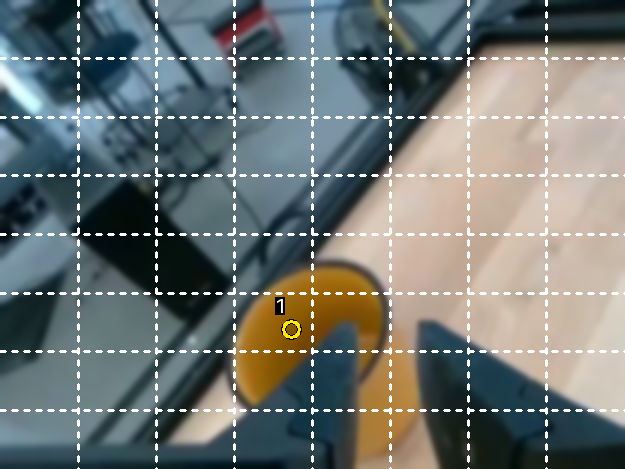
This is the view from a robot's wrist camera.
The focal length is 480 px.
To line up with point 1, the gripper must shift left.
